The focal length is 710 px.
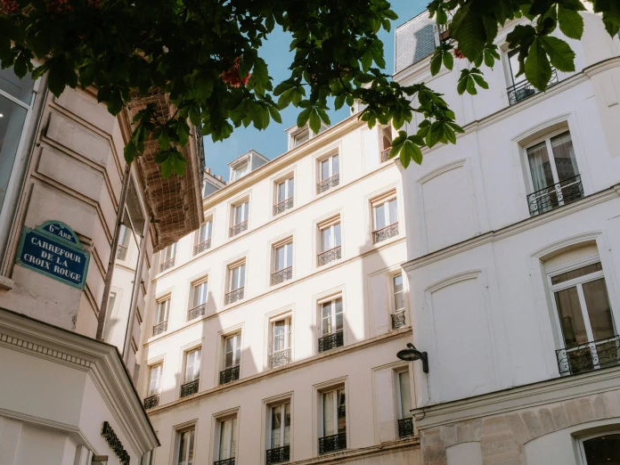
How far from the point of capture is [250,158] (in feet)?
115

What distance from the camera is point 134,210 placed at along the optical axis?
11.8m

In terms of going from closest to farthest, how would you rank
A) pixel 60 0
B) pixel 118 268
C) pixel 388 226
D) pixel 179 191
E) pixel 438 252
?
pixel 60 0
pixel 118 268
pixel 179 191
pixel 438 252
pixel 388 226

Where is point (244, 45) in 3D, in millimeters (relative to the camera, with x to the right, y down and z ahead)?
(-507, -1445, 5471)

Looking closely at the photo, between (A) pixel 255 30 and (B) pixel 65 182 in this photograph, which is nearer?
(A) pixel 255 30

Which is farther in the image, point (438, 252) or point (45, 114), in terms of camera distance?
point (438, 252)

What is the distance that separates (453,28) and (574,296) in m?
13.0

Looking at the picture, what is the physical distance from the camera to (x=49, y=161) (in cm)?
852

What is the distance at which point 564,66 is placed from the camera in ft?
13.2

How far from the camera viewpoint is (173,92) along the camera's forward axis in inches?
208

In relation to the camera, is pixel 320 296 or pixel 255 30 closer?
pixel 255 30

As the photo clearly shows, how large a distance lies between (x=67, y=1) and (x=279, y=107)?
178cm

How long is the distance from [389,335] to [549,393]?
7.87m

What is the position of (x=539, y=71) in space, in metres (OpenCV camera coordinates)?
(1.31, -0.92, 4.05)

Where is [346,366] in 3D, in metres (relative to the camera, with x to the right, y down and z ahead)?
(1.21, 4.41, 23.26)

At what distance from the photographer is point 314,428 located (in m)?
23.0

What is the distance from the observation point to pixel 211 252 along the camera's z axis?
31.1 m

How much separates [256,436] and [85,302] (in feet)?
55.7

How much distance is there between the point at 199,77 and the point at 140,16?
0.59 m

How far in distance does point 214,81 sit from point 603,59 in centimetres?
1492

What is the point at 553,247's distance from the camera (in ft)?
53.7

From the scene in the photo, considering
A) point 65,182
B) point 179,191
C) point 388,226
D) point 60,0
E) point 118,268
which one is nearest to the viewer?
point 60,0

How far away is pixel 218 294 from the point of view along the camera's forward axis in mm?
29554
